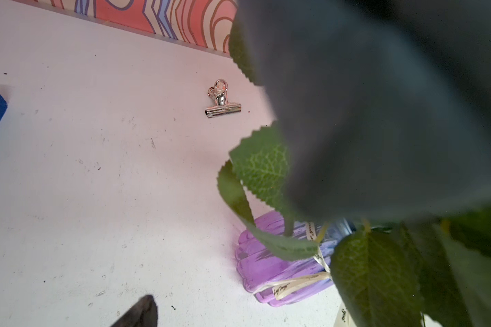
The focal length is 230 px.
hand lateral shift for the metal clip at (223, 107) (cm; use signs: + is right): -6.5
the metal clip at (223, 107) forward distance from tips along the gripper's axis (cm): 34.8
